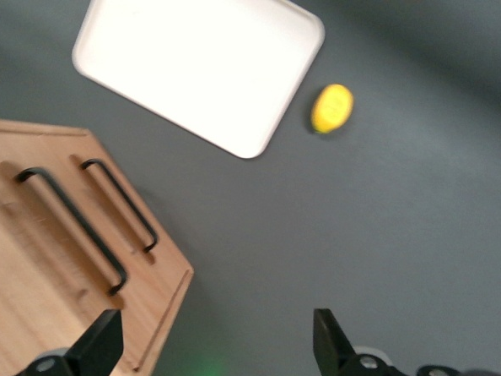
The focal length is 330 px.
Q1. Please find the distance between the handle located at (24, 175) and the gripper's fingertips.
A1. About 30.1 cm from the handle located at (24, 175).

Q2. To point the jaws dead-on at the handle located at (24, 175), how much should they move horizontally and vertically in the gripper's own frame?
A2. Shift 21.8 cm left and 5.8 cm up.

